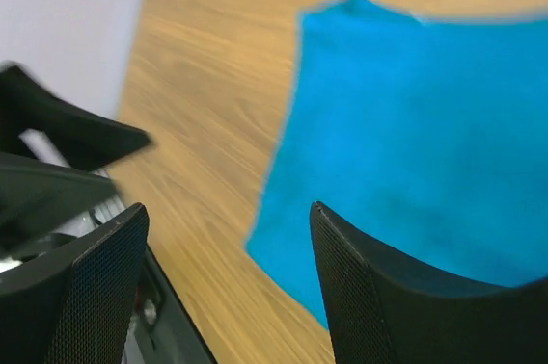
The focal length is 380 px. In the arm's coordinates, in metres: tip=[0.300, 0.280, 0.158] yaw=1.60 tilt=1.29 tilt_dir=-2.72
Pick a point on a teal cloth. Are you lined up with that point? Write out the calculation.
Teal cloth: pixel (416, 132)
Spot straight below the gripper: (398, 221)
Gap right in the image: about 0.016 m
Gap up in the image: about 0.051 m
Image right, in the arm's axes = (cos(yaw), sin(yaw)) = (cos(1.60), sin(1.60)) = (-0.029, 1.000)
Image up, in the arm's axes = (-sin(yaw), cos(yaw)) = (-1.000, -0.029)
Move = gap right * image right + gap up * image up = 0.016 * (-0.029, 1.000) + 0.051 * (-1.000, -0.029) = (-0.051, 0.015) m
New position = tip + move = (0.300, 0.280) + (-0.051, 0.015) = (0.249, 0.295) m
Distance to move = sqrt((-0.051)^2 + 0.015^2) = 0.053 m
Lined up (within 0.02 m)? 0.053 >= 0.02, so no
